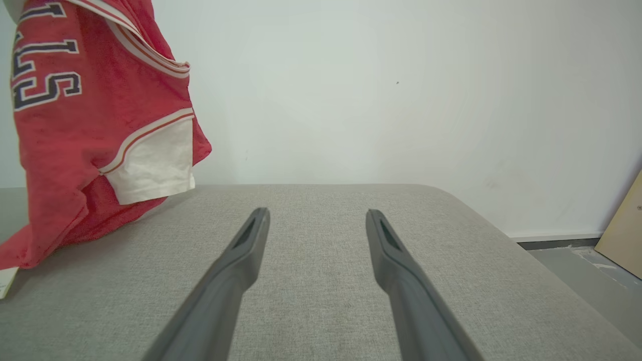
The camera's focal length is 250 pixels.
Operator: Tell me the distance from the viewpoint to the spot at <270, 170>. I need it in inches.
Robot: 26.2 in
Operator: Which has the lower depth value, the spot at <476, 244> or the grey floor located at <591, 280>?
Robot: the spot at <476, 244>
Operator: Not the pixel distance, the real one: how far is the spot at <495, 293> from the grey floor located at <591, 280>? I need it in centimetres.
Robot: 86.4 cm
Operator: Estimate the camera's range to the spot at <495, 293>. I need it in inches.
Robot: 10.1 in
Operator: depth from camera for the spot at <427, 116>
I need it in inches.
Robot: 25.0 in
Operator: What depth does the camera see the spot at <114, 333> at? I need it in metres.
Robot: 0.193 m
